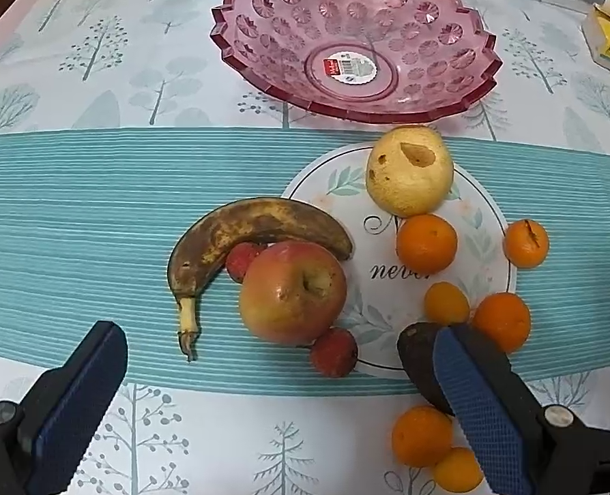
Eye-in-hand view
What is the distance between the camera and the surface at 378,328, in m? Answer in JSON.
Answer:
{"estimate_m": 0.295}
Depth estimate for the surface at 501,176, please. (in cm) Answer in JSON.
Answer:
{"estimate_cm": 36.0}
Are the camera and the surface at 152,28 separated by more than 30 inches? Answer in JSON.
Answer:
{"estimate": false}
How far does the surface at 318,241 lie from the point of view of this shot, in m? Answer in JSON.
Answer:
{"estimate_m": 0.297}
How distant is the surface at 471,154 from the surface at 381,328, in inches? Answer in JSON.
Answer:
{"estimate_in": 7.6}
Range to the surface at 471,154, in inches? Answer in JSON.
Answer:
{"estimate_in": 14.5}
